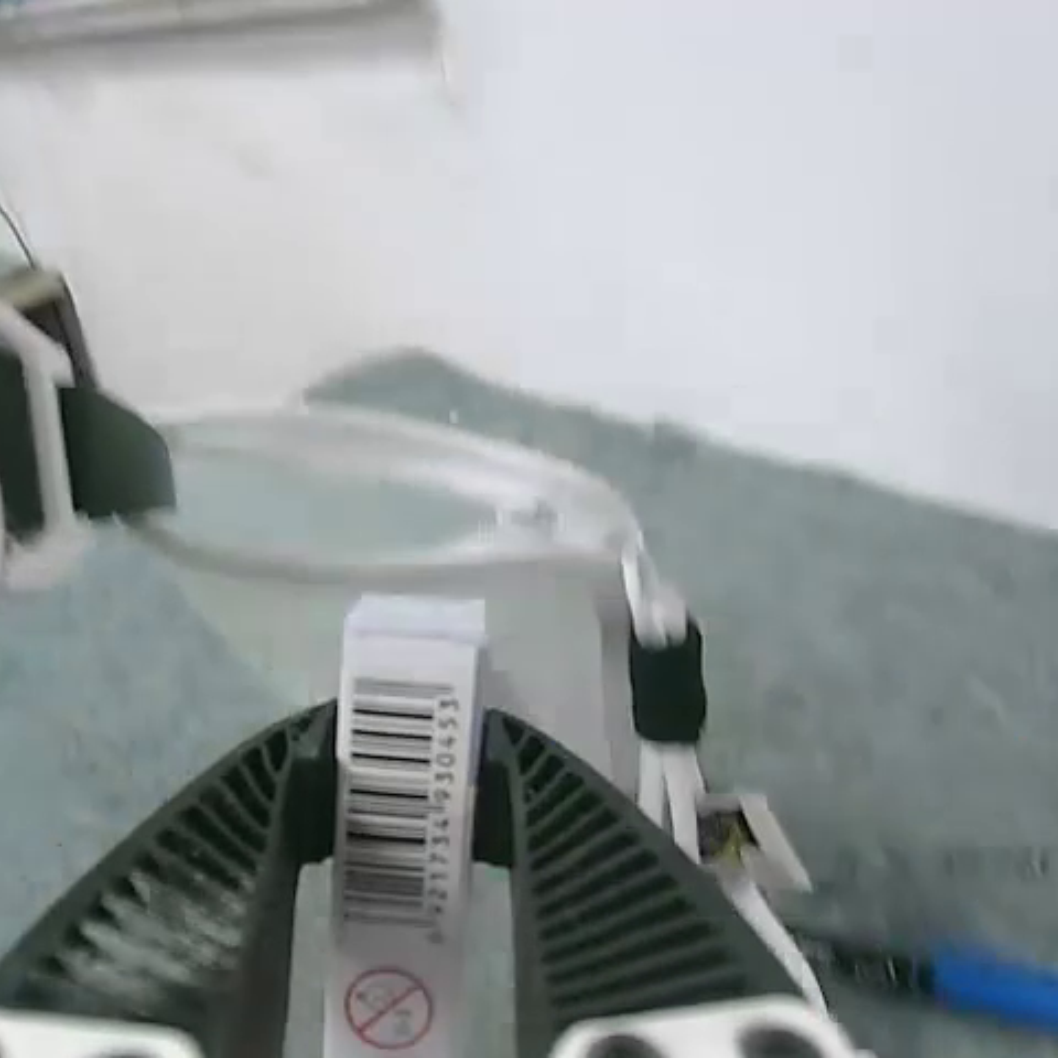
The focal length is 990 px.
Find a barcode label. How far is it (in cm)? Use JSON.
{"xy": [400, 827], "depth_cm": 12.0}
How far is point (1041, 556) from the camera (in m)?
0.41
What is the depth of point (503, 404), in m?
0.58
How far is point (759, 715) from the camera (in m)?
0.37
